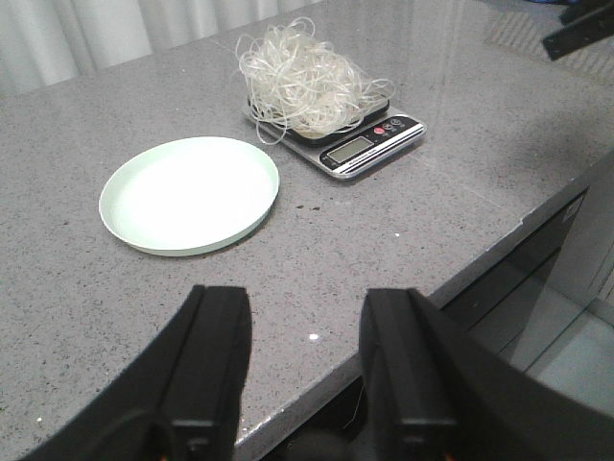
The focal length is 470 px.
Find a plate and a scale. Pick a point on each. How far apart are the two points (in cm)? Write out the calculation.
Plate: at (190, 196), depth ≈ 50.2 cm
Scale: at (343, 156), depth ≈ 51.8 cm
Offset across the image ≈ 17.1 cm
Depth offset = 51.8 - 50.2 = 1.6 cm
Straight-line distance = √(offset across the image² + depth offset²) = √(17.1² + 1.6²) = 17.2 cm
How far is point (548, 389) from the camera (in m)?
0.073
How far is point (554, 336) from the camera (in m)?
1.352
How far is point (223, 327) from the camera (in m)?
0.096
